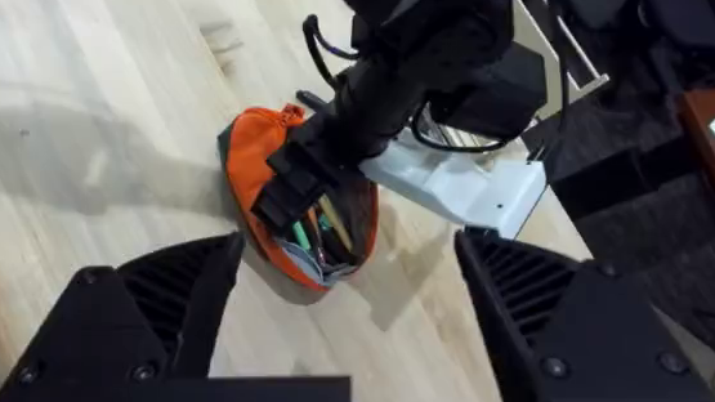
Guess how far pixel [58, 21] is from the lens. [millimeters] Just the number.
509
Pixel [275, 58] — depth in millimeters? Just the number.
611
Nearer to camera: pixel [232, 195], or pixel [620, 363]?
pixel [620, 363]
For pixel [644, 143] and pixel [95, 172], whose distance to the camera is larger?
pixel [644, 143]
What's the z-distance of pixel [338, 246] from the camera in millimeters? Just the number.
530
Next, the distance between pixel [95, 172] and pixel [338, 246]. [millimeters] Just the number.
265
